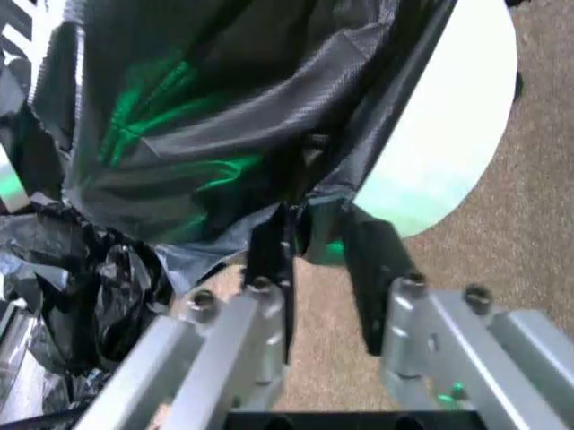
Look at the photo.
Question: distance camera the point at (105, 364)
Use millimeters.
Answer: 718 millimeters or so.

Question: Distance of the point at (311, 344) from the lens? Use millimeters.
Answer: 460 millimeters, roughly.

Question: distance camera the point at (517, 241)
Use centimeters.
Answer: That's 33.3 centimeters.

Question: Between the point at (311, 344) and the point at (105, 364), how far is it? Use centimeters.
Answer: Somewhere around 56.2 centimeters.

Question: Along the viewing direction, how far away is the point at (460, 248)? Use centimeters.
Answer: About 37.0 centimeters from the camera.

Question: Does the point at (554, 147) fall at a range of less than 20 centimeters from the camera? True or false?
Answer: false

